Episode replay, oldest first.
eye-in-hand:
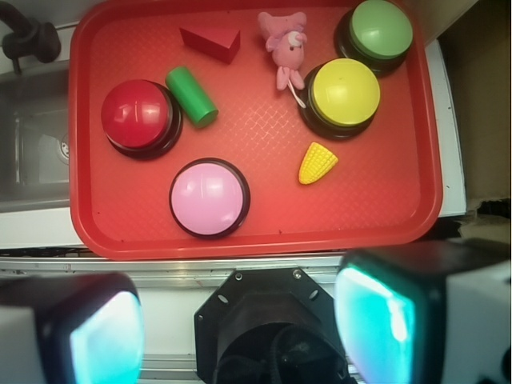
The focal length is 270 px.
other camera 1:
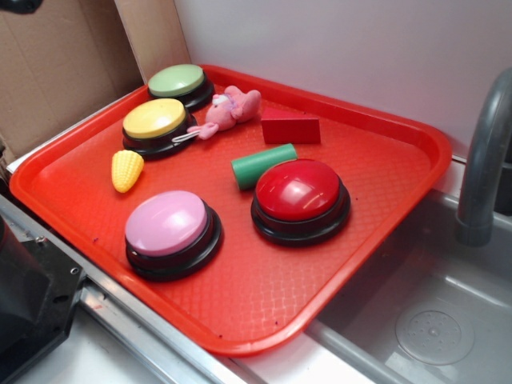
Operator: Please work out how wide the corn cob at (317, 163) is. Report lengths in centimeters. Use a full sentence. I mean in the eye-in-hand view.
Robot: The real width of the corn cob at (317, 163) is roughly 2.9 cm.
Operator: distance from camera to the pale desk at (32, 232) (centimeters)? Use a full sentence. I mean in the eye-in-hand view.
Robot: The image puts the pale desk at (32, 232) at a depth of 28.6 cm.
